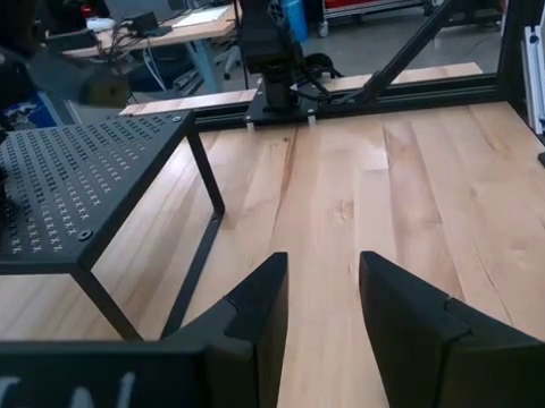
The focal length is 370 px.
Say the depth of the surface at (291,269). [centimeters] roughly 37.3 cm
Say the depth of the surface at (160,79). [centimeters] roughly 241.5 cm
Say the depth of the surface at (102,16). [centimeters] roughly 244.6 cm
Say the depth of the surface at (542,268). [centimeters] roughly 31.1 cm
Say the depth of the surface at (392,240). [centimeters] roughly 37.4 cm
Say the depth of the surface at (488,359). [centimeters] roughly 4.7 cm
